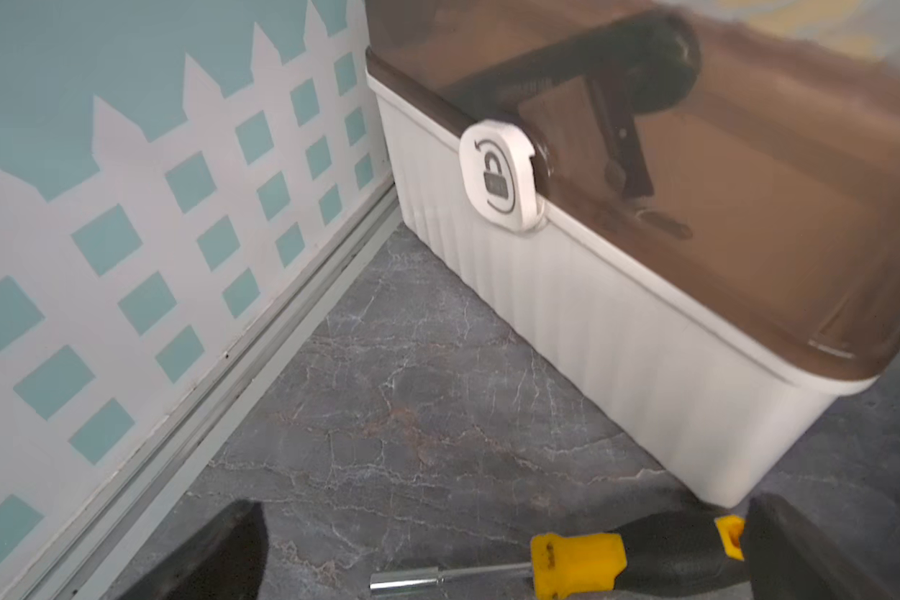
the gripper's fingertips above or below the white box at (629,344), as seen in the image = below
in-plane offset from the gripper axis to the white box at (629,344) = right: 63 millimeters; down: 58 millimeters
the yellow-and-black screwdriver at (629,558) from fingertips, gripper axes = right: 57 millimeters; down: 128 millimeters; forward: 77 millimeters
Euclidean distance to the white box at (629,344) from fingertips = 160 millimeters
